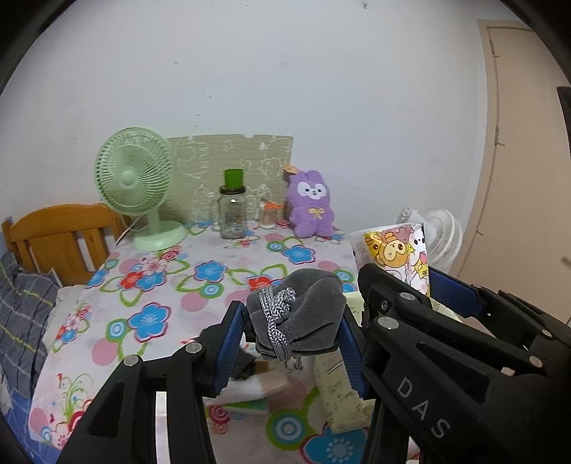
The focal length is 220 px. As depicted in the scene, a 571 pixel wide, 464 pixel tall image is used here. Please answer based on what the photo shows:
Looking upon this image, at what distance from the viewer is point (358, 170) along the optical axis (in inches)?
28.64

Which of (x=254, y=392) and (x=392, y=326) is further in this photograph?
(x=254, y=392)

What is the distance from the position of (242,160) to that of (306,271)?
0.612 meters

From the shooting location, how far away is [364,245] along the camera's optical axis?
0.121 meters

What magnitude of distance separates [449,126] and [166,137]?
3.775ft

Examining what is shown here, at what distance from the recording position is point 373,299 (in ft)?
0.324

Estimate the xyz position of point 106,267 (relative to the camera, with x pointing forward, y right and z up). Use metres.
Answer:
(0.419, -0.465, -0.045)

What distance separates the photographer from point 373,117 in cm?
63.7

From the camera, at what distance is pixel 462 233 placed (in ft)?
2.055

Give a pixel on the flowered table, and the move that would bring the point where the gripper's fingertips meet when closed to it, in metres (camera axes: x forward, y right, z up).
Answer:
(170,293), offset (0.252, -0.230, -0.051)

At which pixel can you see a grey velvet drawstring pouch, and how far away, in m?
(303, 314), 0.101 m

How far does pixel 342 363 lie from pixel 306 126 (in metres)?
0.664

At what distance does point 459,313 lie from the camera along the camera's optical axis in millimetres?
100

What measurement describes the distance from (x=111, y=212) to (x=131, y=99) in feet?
1.242

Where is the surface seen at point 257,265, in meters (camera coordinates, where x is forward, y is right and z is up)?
(0.492, -0.068, -0.036)

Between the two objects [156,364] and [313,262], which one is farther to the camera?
[313,262]

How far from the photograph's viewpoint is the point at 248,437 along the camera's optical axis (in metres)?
0.180

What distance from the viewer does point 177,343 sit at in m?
0.286
